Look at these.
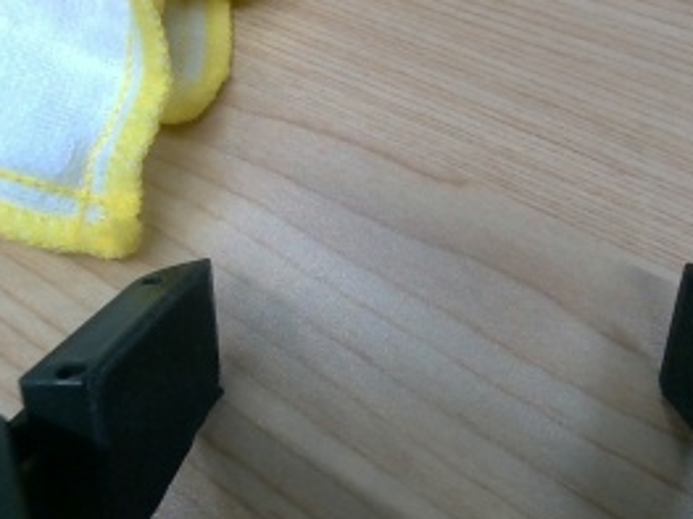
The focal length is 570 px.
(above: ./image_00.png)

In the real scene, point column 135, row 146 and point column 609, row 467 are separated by 0.101 meters, point to point.
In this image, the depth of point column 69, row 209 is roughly 0.107 meters.
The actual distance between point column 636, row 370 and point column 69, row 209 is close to 0.107 meters.
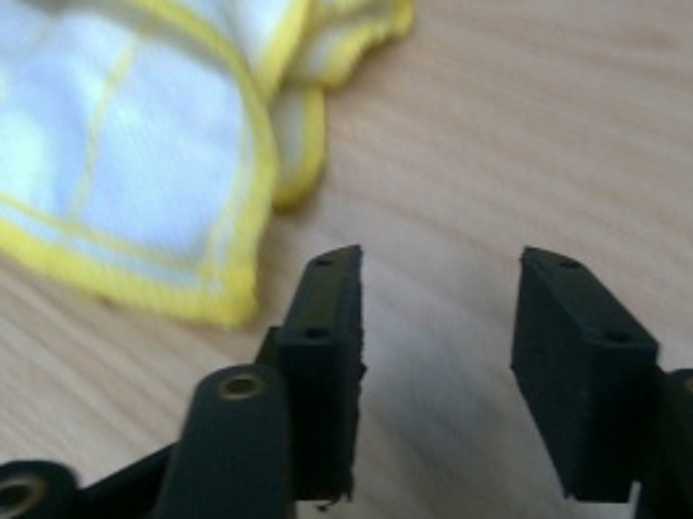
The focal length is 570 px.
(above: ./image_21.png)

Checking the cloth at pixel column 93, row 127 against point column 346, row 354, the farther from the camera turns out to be the cloth at pixel column 93, row 127.
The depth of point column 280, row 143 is 0.147 meters.
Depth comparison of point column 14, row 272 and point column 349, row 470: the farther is point column 14, row 272.
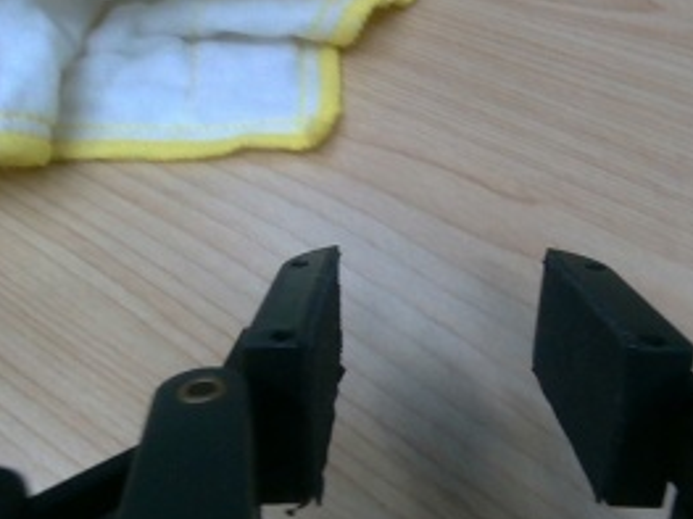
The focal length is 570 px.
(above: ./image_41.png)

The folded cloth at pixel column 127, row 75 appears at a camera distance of 0.184 meters.
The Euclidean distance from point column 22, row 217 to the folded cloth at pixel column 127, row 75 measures 0.056 meters.
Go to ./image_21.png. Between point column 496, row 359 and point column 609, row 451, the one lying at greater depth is point column 496, row 359.
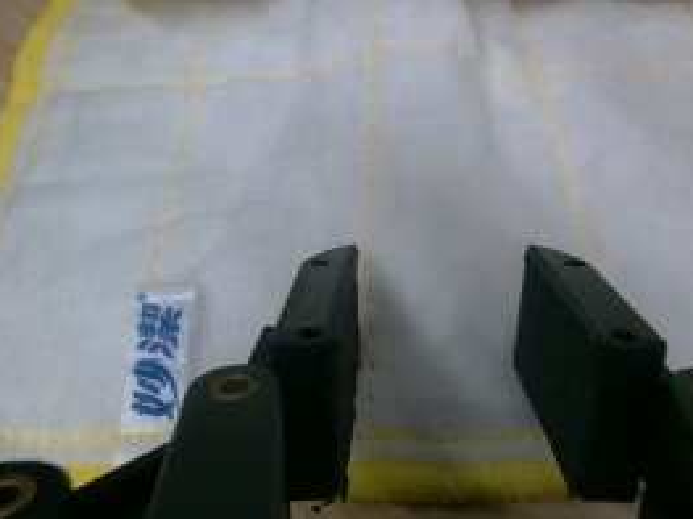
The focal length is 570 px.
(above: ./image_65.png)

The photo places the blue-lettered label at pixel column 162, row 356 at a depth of 0.118 meters.
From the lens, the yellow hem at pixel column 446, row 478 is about 0.102 meters away.
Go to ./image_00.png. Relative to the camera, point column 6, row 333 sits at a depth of 0.111 meters.
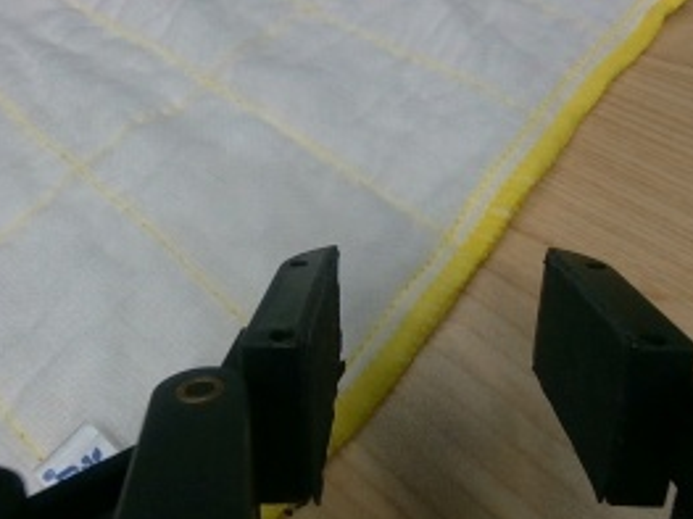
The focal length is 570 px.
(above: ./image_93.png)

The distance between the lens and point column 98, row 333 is 0.131 meters.
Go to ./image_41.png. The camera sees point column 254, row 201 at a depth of 0.155 meters.
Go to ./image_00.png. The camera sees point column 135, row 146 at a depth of 0.108 meters.
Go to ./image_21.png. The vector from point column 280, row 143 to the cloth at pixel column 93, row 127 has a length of 0.043 meters.
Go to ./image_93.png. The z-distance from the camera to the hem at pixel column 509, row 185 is 0.147 meters.
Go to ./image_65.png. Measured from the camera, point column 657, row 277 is 0.108 meters away.
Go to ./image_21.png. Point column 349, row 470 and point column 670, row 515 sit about 0.041 meters from each other.
